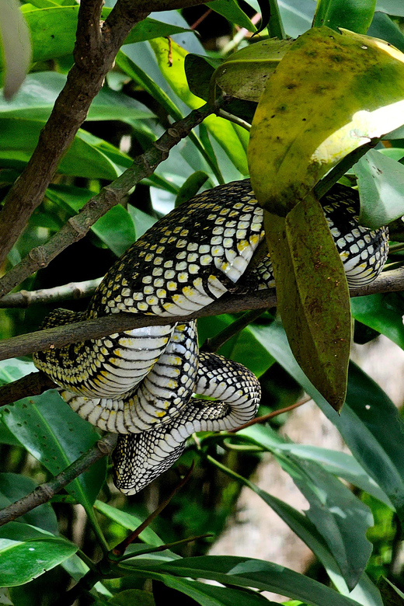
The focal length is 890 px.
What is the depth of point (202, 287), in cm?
59.3
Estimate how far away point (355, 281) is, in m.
0.627
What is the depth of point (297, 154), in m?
0.420
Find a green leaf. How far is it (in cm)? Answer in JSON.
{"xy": [311, 297], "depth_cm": 46.5}
